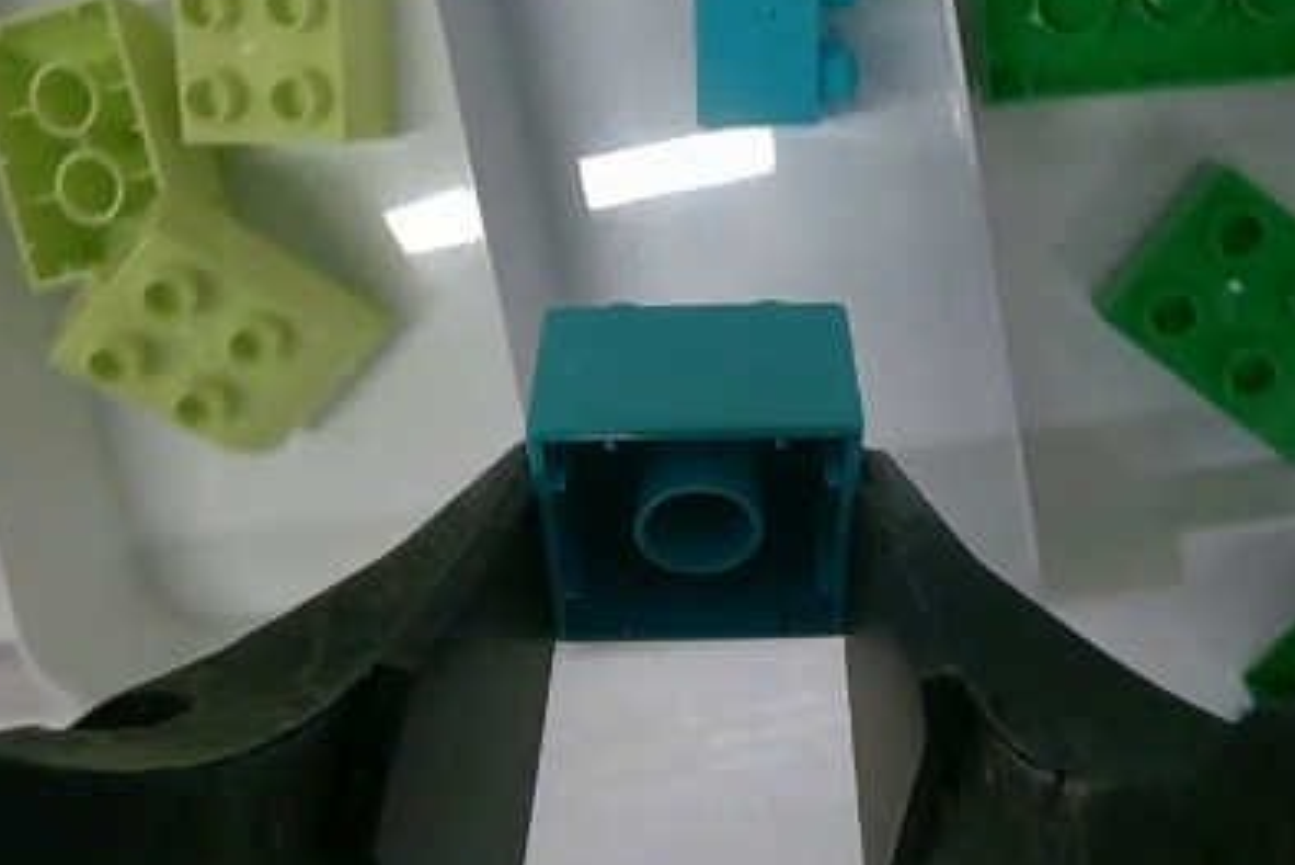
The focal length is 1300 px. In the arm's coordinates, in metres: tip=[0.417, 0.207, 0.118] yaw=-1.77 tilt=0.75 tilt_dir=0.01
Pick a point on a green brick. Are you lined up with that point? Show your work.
Green brick: at (1237, 297)
Spot straight below the gripper: (701, 478)
Error right in the image ≈ 0.070 m
Error up in the image ≈ 0.013 m
Image right, in the arm's axes = (cos(yaw), sin(yaw)) = (cos(-1.77), sin(-1.77)) = (-0.198, -0.980)
Image up, in the arm's axes = (-sin(yaw), cos(yaw)) = (0.980, -0.198)
Move = error right × image right + error up × image up = 0.070 × (-0.198, -0.980) + 0.013 × (0.980, -0.198) = (-0.001, -0.071) m
Goal = tip + move = (0.417, 0.207) + (-0.001, -0.071) = (0.416, 0.136) m
Length of the move = √((-0.001)² + (-0.071)²) = 0.071 m
Lined up (within 0.02 m)? 0.071 ≥ 0.02, so no
